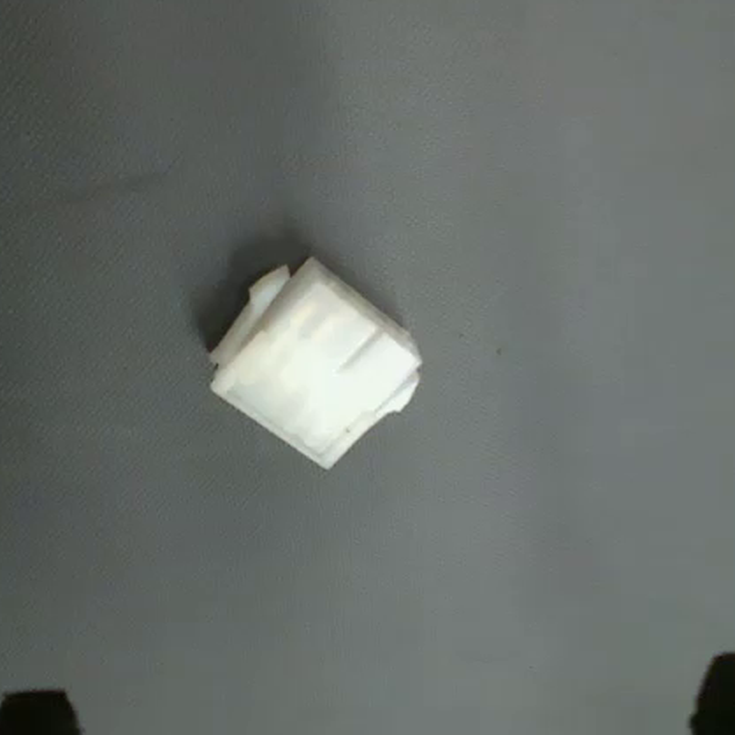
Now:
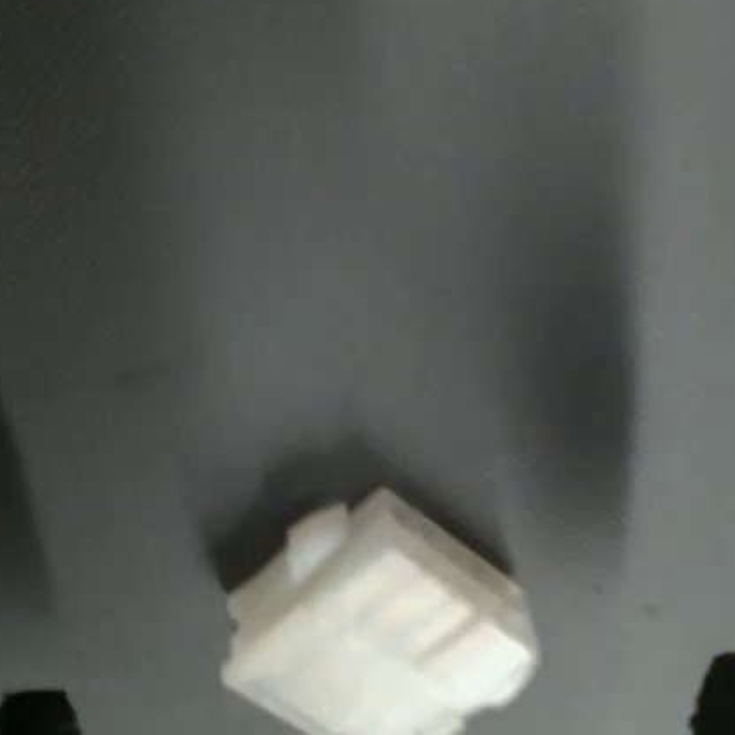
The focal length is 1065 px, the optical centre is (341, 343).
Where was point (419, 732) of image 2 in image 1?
[347, 428]
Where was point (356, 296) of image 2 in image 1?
[285, 114]
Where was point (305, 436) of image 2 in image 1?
[257, 221]
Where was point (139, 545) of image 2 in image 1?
[147, 311]
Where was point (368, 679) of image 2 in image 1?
[309, 385]
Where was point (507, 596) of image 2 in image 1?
[398, 322]
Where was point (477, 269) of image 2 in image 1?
[361, 93]
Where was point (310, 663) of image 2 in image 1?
[270, 374]
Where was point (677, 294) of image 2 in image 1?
[490, 107]
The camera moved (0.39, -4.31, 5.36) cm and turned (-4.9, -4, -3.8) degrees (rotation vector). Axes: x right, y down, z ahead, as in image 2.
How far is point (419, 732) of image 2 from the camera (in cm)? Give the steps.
In image 1: (347, 428)
Lens distortion: small
With the camera's turn undone = (347, 428) rotated by (4.9, 4, 3.8) degrees = (419, 340)
Parallax in y = 340 − 732 = -392 px
Pixels from centre = 340 − 343 = -3 px
Depth = (focal length × move down − pixels from centre × move ahead) / parallax = (1065 × (-4.31) − (-3) × 5.36) / (-392) = (-4590.15 − (-16.08)) / (-392) = -4574.07 / (-392) = 11.7 cm
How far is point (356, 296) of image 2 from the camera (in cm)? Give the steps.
In image 1: (285, 114)
Lens distortion: small
With the camera's turn undone = (285, 114) rotated by (4.9, 4, 3.8) degrees = (378, 16)
Parallax in y = 16 − 296 = -280 px
Pixels from centre = 16 − 343 = -327 px
Depth = (focal length × move down − pixels from centre × move ahead) / parallax = (1065 × (-4.31) − (-327) × 5.36) / (-280) = (-4590.15 − (-1752.72)) / (-280) = -2837.43 / (-280) = 10.1 cm
